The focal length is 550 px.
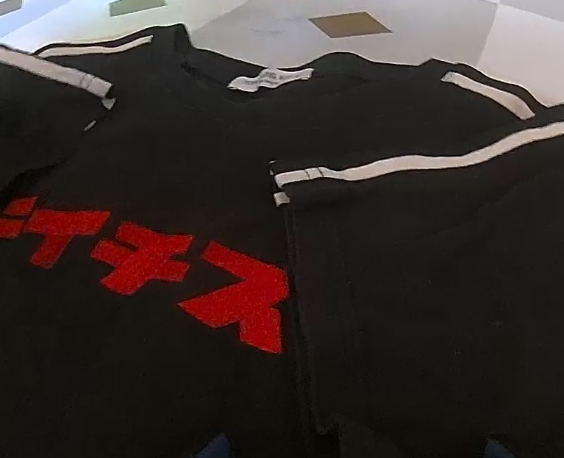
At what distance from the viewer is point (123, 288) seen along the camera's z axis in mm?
194

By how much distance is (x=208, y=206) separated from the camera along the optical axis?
21.5 cm

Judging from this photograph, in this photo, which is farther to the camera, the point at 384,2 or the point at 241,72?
the point at 384,2

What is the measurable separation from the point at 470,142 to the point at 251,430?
0.147 meters

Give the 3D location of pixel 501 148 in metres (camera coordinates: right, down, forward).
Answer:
(0.089, -0.035, 0.212)

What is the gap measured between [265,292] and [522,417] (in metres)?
0.095

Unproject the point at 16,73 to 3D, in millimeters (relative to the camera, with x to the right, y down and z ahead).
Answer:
(-135, -82, 247)

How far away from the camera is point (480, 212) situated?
0.646 feet

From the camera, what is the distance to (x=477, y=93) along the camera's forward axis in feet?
0.802

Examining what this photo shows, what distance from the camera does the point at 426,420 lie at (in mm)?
151

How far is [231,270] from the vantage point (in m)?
0.196

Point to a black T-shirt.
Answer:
[173, 187]

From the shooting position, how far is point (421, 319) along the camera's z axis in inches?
6.83

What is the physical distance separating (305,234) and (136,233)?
6.6 cm

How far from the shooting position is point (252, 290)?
0.625ft

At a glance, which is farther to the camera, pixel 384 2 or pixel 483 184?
pixel 384 2

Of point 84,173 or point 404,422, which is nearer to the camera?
point 404,422

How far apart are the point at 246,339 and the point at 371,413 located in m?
0.049
